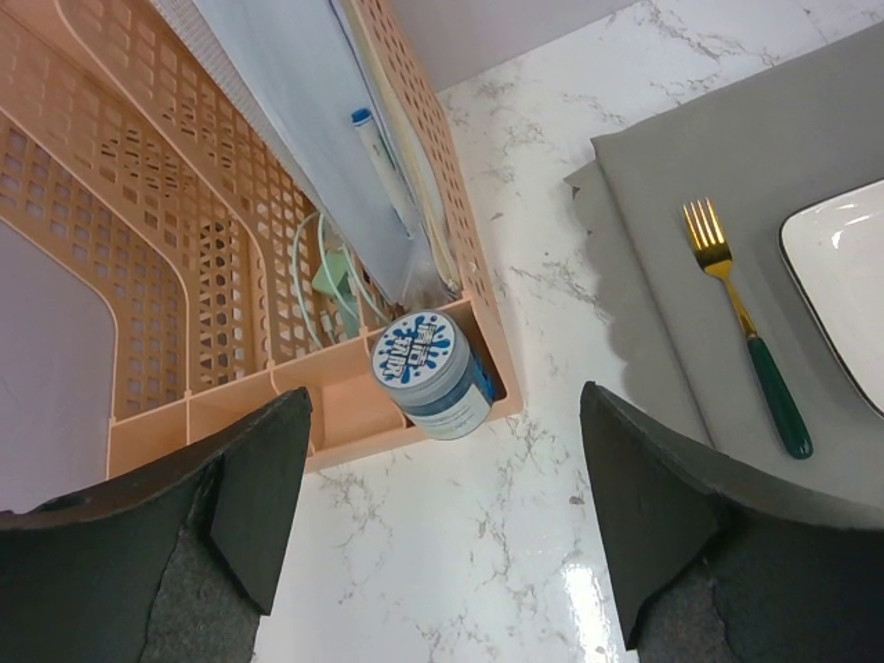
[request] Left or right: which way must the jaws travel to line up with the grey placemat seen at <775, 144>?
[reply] Right.
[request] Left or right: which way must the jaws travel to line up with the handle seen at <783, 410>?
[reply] Right.
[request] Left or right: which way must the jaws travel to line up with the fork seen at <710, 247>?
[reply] Right.
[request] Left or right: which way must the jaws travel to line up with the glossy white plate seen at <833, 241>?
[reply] Right.
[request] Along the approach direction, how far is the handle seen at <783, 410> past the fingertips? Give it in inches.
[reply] 3.9 inches.
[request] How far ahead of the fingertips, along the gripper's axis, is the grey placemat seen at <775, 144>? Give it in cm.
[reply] 29.0 centimetres.
